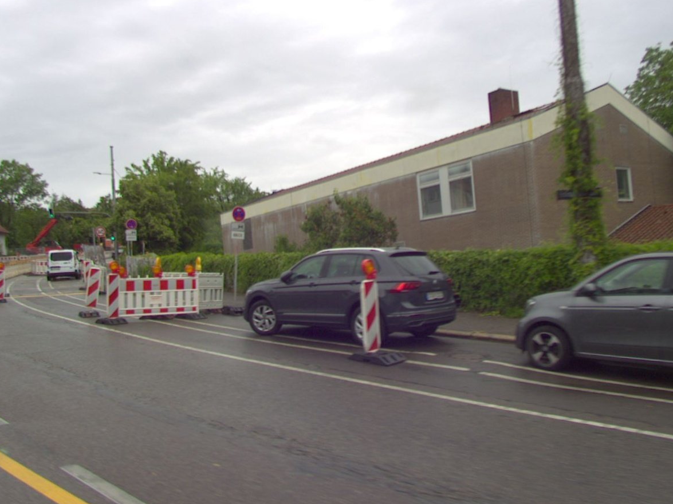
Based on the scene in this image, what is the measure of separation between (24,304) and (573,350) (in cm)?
1902

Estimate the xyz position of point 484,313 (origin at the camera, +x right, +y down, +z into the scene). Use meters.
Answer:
(3.21, 1.30, 12.46)

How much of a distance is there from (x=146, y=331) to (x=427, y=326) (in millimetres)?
6069

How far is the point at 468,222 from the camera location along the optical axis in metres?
23.6

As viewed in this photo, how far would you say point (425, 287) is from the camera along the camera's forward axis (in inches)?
371

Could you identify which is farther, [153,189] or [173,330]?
[153,189]

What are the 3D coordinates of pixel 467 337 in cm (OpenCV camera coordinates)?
(235, 150, 1030)

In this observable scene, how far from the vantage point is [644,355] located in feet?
22.2

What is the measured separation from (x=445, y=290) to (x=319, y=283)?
2.21 m

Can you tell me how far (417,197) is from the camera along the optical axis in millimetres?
25950

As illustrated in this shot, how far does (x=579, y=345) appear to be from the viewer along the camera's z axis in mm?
7246

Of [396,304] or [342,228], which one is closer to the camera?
[396,304]

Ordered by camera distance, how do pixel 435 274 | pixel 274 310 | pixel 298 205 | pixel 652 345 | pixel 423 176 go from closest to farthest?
pixel 652 345 < pixel 435 274 < pixel 274 310 < pixel 423 176 < pixel 298 205

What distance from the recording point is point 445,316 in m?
9.62

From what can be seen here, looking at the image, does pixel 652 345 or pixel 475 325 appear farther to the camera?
pixel 475 325

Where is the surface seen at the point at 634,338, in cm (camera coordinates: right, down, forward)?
(352, 99, 682)

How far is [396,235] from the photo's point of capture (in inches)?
673

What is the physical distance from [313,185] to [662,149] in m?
19.8

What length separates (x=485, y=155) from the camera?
74.5ft

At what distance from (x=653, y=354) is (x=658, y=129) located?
2391cm

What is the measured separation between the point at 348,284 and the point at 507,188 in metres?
14.1

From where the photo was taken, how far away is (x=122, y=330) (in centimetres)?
1197

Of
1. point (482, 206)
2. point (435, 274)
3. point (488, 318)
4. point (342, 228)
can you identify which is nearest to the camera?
point (435, 274)
